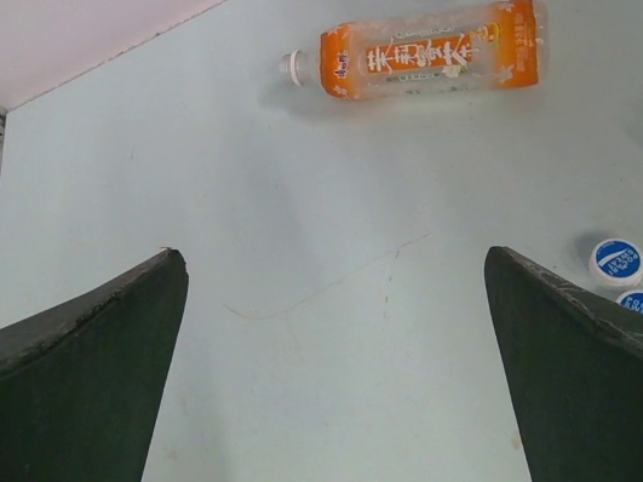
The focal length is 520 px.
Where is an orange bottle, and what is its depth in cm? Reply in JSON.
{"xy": [458, 49], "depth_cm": 39.0}
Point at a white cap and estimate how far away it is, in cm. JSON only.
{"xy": [619, 259], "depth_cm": 31.4}
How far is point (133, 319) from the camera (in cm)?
11.3
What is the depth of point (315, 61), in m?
0.438
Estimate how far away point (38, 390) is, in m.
0.078
